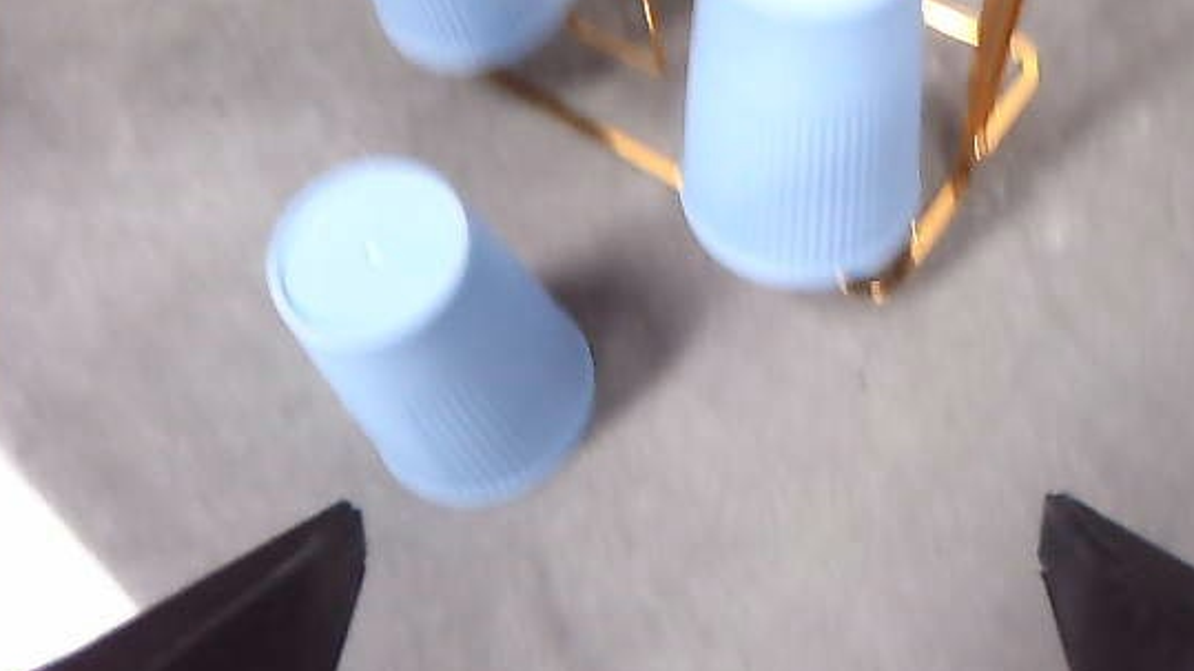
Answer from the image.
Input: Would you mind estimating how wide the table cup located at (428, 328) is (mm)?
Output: 65
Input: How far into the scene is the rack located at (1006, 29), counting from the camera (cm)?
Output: 30.9
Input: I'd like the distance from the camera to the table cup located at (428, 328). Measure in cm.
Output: 26.8
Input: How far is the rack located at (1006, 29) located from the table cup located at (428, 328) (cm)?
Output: 19.5
